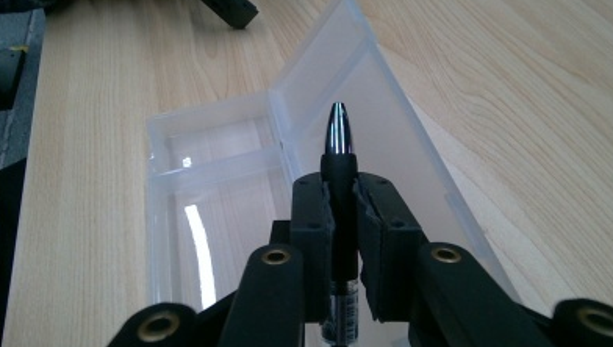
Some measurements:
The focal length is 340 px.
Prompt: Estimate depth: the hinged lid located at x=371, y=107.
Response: The hinged lid located at x=371, y=107 sits about 21.6 cm away.

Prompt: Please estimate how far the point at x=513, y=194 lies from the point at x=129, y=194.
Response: Roughly 21.1 cm.

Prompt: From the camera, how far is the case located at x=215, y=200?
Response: 18.7 cm, roughly.

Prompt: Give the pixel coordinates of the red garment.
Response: I can't see the red garment here.

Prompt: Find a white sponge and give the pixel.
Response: I can't see the white sponge here.

